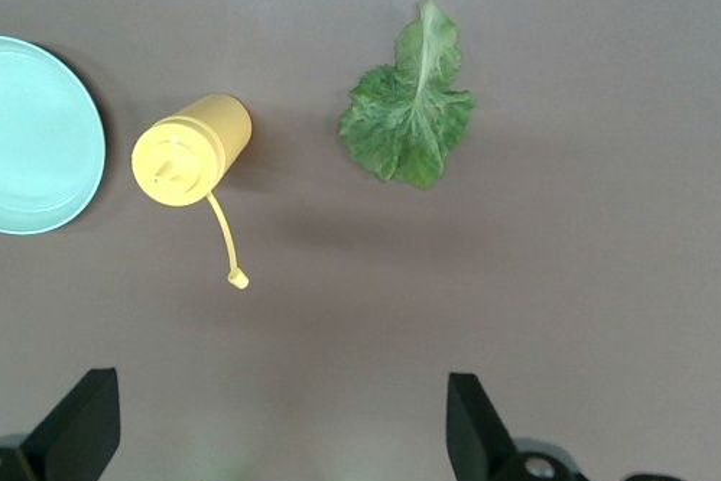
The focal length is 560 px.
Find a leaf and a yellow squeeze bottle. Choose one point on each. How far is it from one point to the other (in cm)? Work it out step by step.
Leaf: pixel (403, 122), depth ≈ 53.0 cm
Yellow squeeze bottle: pixel (185, 153), depth ≈ 38.7 cm
Offset across the image ≈ 17.5 cm
Depth offset = 53.0 - 38.7 = 14.3 cm
Straight-line distance = √(offset across the image² + depth offset²) = √(17.5² + 14.3²) = 22.6 cm
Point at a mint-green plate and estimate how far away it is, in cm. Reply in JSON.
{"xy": [6, 129], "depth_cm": 56.3}
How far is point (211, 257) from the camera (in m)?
0.596
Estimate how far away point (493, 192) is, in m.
0.559
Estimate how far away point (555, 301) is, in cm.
58.7
